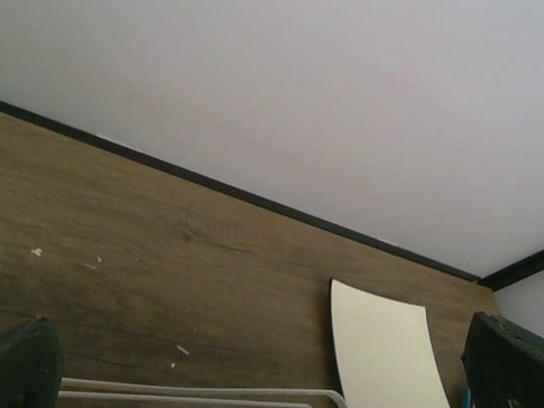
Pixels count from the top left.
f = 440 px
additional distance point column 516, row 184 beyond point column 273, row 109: 0.17 m.
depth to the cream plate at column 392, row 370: 0.63 m.
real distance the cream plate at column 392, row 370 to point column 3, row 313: 0.50 m.
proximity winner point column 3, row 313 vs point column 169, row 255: Point column 3, row 313.
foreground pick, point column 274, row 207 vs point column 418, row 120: Point column 418, row 120.
